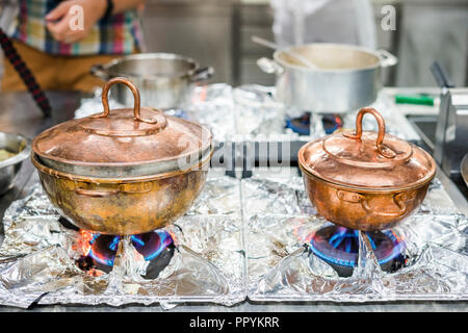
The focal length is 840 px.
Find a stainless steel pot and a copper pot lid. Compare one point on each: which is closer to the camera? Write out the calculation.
Stainless steel pot: pixel (332, 76), depth: about 208.8 cm
Copper pot lid: pixel (122, 137), depth: about 157.0 cm
Depths: 157.0 < 208.8
Closer: copper pot lid
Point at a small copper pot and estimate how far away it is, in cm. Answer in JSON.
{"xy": [365, 176], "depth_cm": 156.2}
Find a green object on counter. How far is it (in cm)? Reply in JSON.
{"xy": [414, 99], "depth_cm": 246.9}
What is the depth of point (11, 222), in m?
1.793
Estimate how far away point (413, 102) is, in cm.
246.8
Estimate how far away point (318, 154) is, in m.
1.658
